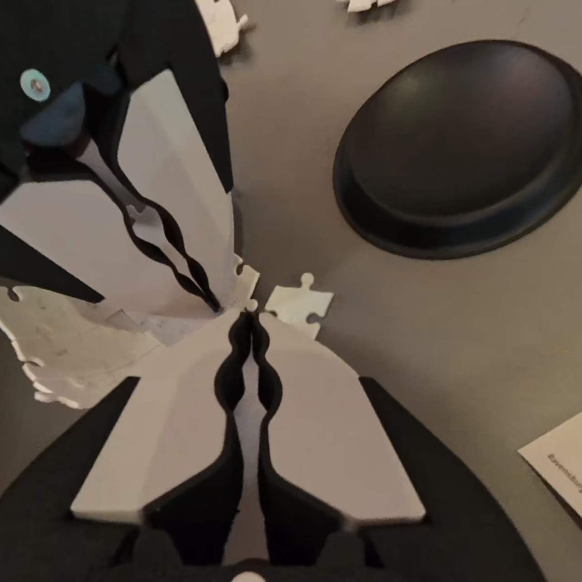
The spot at (239, 107) is how far from the camera?
A. 49.2 cm
B. 74.9 cm
C. 32.3 cm
D. 21.2 cm
-> D.
the spot at (221, 386) or the spot at (299, 76) nearer to camera
A. the spot at (299, 76)
B. the spot at (221, 386)
-> B.
Give an estimate of the distance between the spot at (239, 107) and the spot at (221, 386).
A. 17.2 cm
B. 4.4 cm
C. 2.2 cm
D. 8.7 cm
-> A.
How far into the scene is the spot at (510, 200), counting from the camera?
A. 8.9 cm
B. 3.6 cm
C. 13.8 cm
D. 5.7 cm
-> C.
Can you tell how far the spot at (436, 193) is from the camera?
A. 23.0 cm
B. 9.3 cm
C. 36.2 cm
D. 14.7 cm
-> D.
checking depth order, the spot at (524, 449) or the spot at (272, 6) nearer the camera?
A. the spot at (272, 6)
B. the spot at (524, 449)
-> B.
Let me check the distance from the spot at (299, 76) to the spot at (510, 200).
A. 12.3 cm
B. 24.4 cm
-> A.
